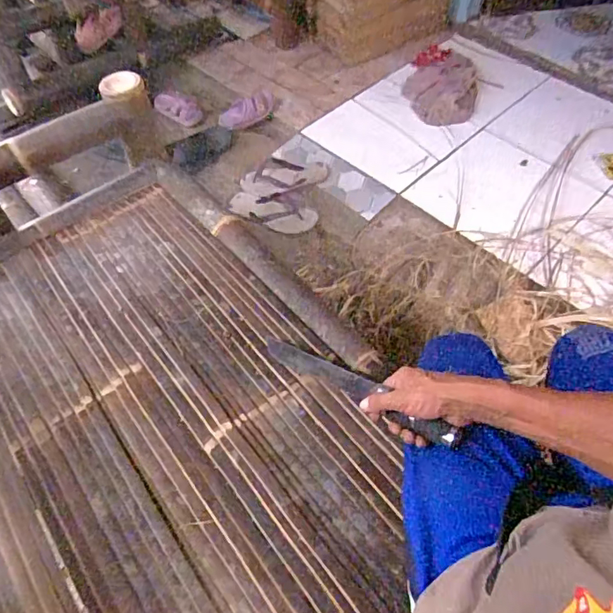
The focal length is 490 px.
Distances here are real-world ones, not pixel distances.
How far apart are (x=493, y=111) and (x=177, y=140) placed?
96.8 centimetres

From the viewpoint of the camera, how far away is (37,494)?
659 millimetres

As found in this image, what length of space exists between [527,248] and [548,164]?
0.34 metres

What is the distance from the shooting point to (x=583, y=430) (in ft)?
1.55

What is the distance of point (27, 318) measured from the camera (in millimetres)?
823

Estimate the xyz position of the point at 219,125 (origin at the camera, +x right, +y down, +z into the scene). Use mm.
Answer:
(-270, -562, 1528)

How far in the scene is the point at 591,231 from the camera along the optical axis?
1.25m

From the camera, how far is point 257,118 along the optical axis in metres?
1.56

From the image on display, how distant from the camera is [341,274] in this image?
1277mm

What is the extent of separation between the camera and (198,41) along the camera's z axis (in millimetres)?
1761

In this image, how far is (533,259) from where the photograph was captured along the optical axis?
1.20 metres

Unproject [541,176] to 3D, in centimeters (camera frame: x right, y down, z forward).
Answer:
(64.8, -35.9, 135.9)

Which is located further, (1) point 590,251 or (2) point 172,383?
(1) point 590,251

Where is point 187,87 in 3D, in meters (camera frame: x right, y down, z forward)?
(-0.402, -0.741, 1.669)

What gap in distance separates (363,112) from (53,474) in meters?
1.31

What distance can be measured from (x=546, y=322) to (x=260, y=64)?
1.33 meters

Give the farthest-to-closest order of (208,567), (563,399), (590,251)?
1. (590,251)
2. (208,567)
3. (563,399)

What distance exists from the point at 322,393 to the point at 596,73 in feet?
5.13

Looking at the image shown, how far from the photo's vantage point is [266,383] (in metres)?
0.75

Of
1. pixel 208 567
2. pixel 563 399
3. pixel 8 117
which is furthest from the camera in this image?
pixel 8 117

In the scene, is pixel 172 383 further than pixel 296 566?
Yes

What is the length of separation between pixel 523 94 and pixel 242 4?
108.4cm

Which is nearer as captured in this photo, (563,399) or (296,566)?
(563,399)
